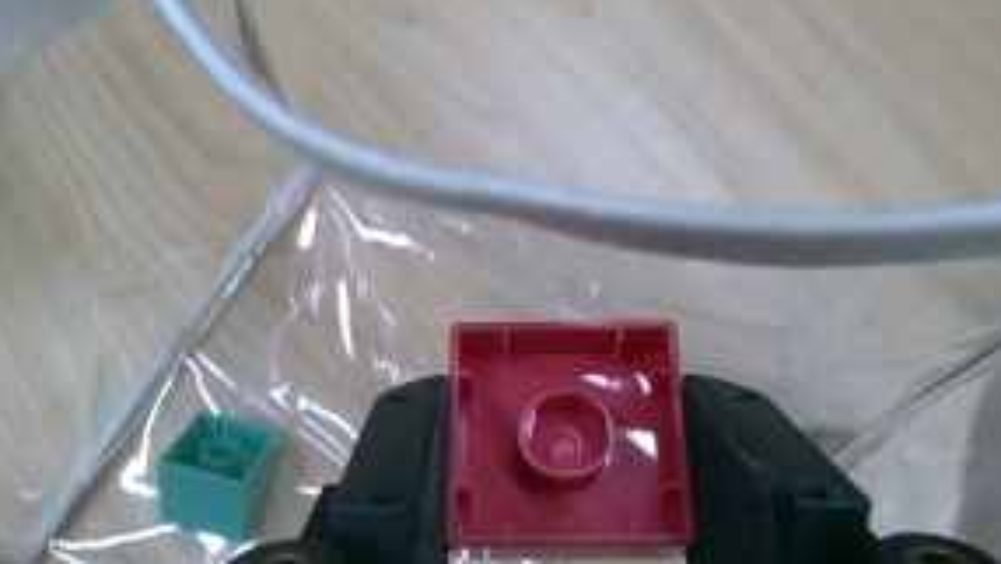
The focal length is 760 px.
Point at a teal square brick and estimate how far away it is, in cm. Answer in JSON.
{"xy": [218, 471], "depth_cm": 26.4}
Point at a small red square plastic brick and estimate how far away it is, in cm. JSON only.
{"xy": [568, 436], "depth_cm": 10.4}
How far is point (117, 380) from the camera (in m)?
0.298
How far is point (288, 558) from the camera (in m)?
0.071
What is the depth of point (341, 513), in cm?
7.2
